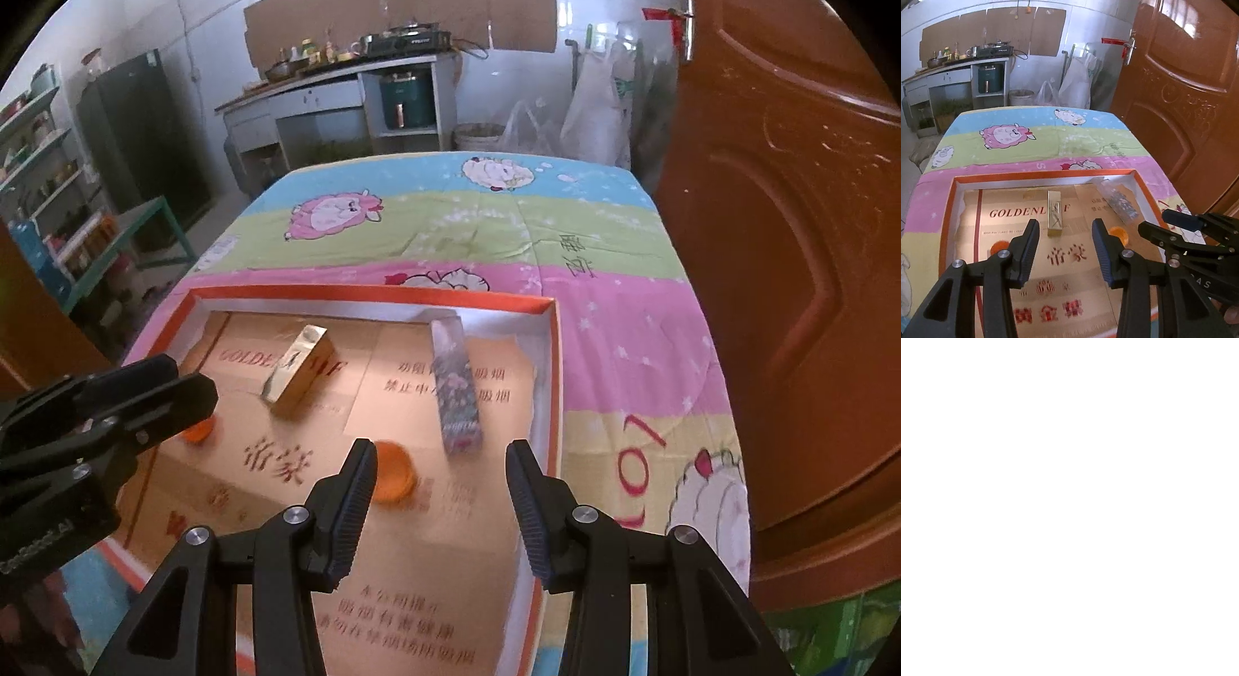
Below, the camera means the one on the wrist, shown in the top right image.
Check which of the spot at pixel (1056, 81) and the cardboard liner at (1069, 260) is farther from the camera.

The spot at pixel (1056, 81).

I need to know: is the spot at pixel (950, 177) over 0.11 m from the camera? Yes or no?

Yes.

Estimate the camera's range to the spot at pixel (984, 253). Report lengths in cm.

Around 15.1 cm.

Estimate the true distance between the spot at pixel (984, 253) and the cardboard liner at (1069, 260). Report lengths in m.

Around 0.103 m.

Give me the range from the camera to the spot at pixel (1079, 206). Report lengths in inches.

Around 8.9 in.

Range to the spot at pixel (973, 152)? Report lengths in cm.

Around 27.7 cm.

